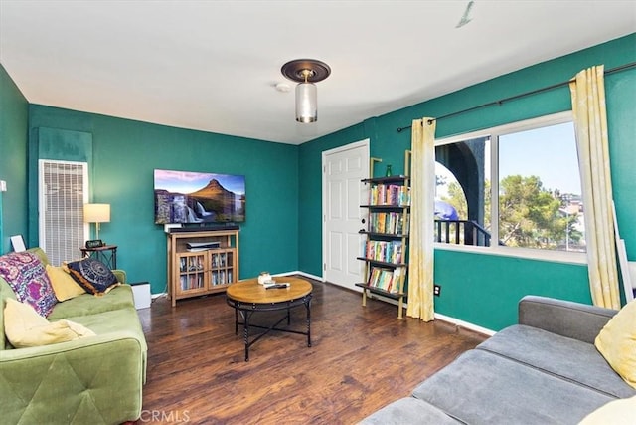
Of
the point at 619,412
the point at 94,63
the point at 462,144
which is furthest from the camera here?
the point at 462,144

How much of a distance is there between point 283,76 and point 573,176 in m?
2.52

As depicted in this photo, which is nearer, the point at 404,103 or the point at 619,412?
the point at 619,412

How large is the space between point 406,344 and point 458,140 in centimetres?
208

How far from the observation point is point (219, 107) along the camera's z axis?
3477 mm

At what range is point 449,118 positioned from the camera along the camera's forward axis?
3.09 m

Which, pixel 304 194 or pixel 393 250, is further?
pixel 304 194

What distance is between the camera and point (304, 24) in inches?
75.0

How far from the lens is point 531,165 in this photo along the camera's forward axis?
256cm

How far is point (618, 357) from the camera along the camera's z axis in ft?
4.42

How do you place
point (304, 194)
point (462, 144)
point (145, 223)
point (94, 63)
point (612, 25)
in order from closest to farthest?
1. point (612, 25)
2. point (94, 63)
3. point (462, 144)
4. point (145, 223)
5. point (304, 194)

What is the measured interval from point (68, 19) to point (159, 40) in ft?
1.66

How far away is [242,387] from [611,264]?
2644mm

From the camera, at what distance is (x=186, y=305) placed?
3744mm

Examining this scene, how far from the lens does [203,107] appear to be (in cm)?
347

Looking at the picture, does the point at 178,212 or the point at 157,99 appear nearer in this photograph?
the point at 157,99

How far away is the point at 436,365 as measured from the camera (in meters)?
2.23

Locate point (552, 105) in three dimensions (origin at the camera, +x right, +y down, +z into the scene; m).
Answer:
(1.87, -0.86, 2.36)

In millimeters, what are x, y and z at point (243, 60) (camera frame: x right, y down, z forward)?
(-595, -1222, 2367)

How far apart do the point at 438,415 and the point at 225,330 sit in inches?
91.2

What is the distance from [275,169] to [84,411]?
164 inches

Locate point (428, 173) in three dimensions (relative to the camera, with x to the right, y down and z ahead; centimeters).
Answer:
(118, -41, 314)

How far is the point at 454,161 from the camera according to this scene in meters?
3.19
